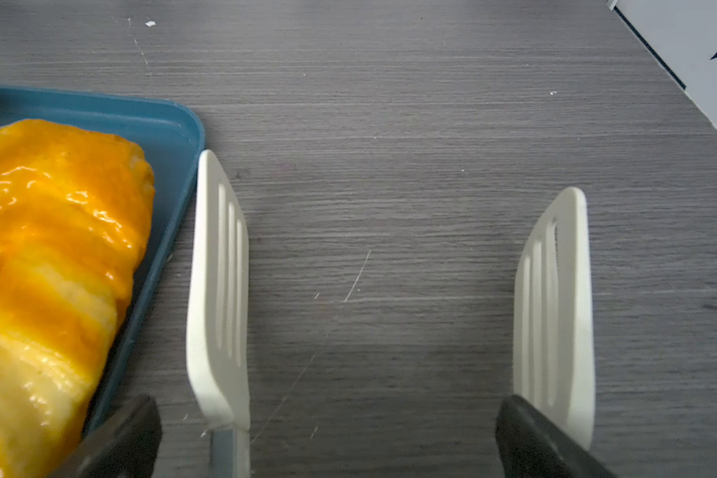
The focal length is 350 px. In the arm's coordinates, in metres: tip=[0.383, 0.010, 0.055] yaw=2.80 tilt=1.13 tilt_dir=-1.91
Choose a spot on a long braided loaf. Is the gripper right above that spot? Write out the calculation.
Long braided loaf: pixel (13, 275)
Going straight down, the gripper lands at: (327, 438)
Offset right in the image ≈ -0.106 m
Offset up in the image ≈ 0.041 m
Image right, in the arm's axes = (cos(yaw), sin(yaw)) = (cos(2.80), sin(2.80)) = (-0.942, 0.335)
Image up, in the arm's axes = (-sin(yaw), cos(yaw)) = (-0.335, -0.942)
Move = offset right · image right + offset up · image up = -0.106 · (-0.942, 0.335) + 0.041 · (-0.335, -0.942) = (0.086, -0.074) m
Target = tip + move = (0.383, 0.010) + (0.086, -0.074) = (0.469, -0.064) m
Distance to move = √(0.086² + (-0.074)²) = 0.113 m
Lined up (within 0.02 m)? 0.113 ≥ 0.02, so no
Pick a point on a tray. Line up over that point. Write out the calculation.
Tray: pixel (171, 133)
Going straight down, the gripper lands at: (327, 438)
Offset right in the image ≈ -0.091 m
Offset up in the image ≈ 0.145 m
Image right, in the arm's axes = (cos(yaw), sin(yaw)) = (cos(2.80), sin(2.80)) = (-0.942, 0.335)
Image up, in the arm's axes = (-sin(yaw), cos(yaw)) = (-0.335, -0.942)
Move = offset right · image right + offset up · image up = -0.091 · (-0.942, 0.335) + 0.145 · (-0.335, -0.942) = (0.037, -0.167) m
Target = tip + move = (0.383, 0.010) + (0.037, -0.167) = (0.420, -0.157) m
Distance to move = √(0.037² + (-0.167)²) = 0.171 m
Lined up to begin with (within 0.02 m)? 0.171 ≥ 0.02, so no
